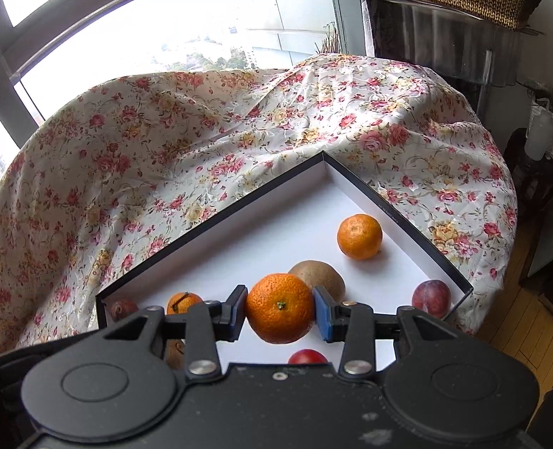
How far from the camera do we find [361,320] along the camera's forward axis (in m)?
0.08

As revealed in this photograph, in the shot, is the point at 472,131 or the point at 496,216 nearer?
the point at 496,216

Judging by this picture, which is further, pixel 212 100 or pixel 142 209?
pixel 212 100

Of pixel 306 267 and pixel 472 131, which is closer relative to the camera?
pixel 306 267

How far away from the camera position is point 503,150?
0.57m

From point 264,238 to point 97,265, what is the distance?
0.862 ft

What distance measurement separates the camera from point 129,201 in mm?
381

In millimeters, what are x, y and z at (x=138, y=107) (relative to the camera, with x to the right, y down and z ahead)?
(-230, -195, 368)

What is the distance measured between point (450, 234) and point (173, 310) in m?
0.29

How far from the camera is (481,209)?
0.24 metres

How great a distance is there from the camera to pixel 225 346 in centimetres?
22.8

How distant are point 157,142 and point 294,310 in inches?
15.91

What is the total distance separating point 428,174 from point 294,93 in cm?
26.7

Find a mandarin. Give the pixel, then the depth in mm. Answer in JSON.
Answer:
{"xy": [279, 306], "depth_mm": 114}

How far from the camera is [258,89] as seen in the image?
0.47m

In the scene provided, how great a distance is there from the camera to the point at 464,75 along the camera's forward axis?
1.177 ft

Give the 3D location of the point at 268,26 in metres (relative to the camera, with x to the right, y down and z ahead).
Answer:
(-0.104, -2.263, 2.406)

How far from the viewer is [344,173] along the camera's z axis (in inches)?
10.69
